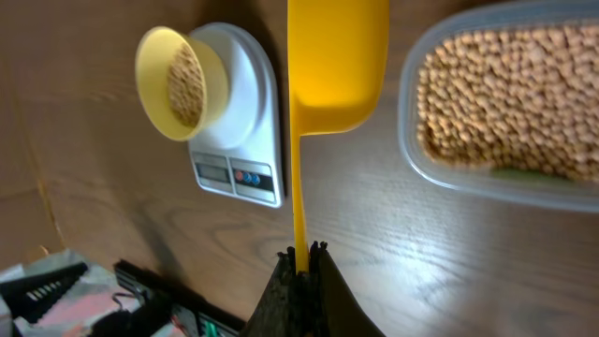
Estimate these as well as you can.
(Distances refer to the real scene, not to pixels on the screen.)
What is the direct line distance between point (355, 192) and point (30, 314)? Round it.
0.39m
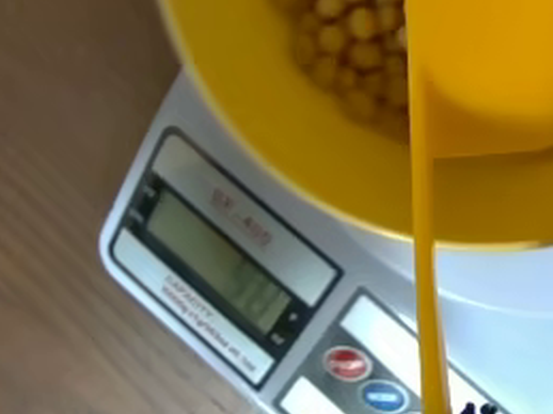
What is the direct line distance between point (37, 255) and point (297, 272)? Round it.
0.12m
